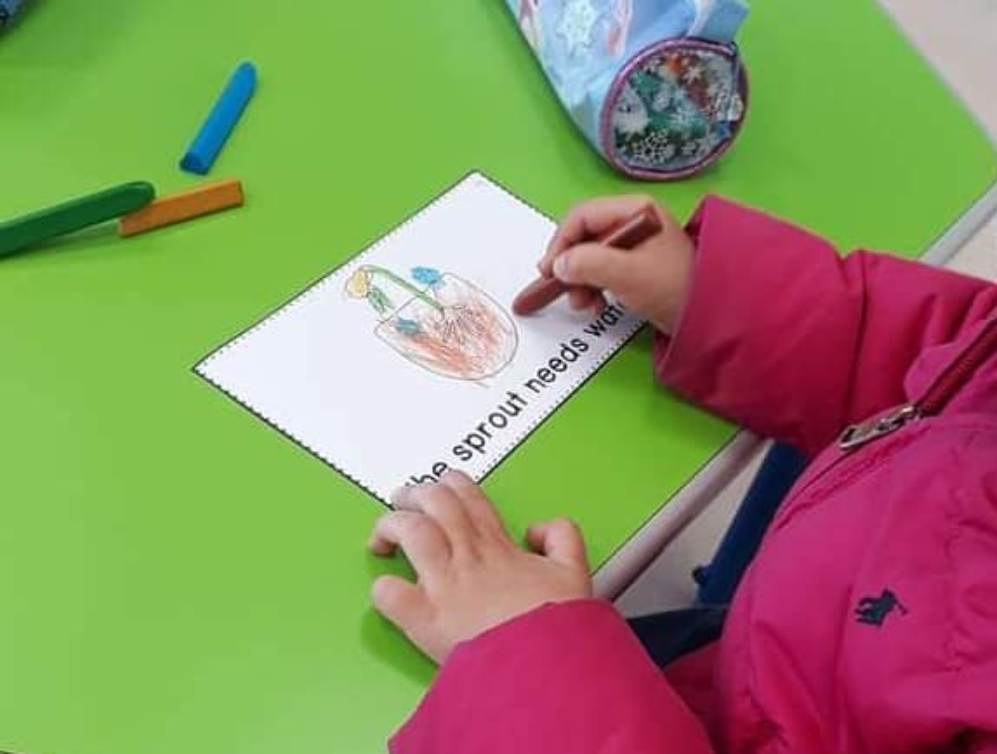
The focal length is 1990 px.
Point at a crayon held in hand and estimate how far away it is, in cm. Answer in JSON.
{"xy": [607, 238], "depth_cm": 88.8}
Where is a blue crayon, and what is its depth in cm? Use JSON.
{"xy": [221, 120], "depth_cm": 91.1}
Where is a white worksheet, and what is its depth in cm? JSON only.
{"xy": [421, 348], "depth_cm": 85.1}
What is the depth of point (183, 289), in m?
0.851
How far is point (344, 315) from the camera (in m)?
0.855
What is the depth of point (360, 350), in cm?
84.4
